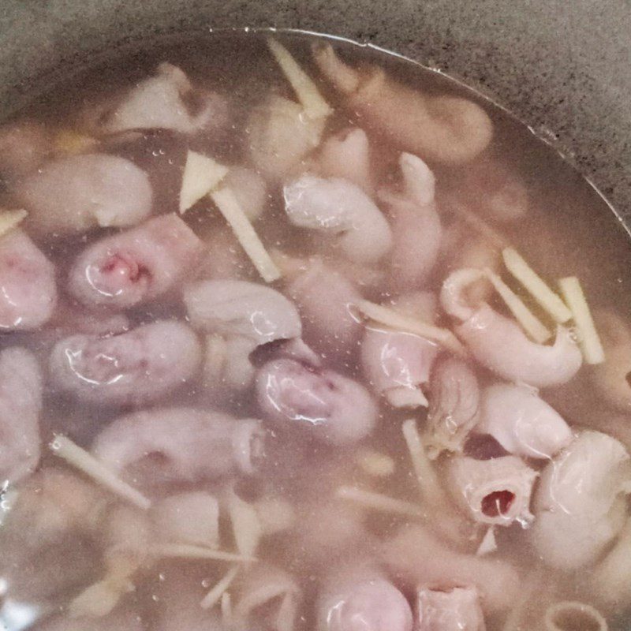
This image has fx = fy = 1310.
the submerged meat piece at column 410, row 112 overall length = 2 inches.
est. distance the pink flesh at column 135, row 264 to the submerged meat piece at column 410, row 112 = 4 inches.
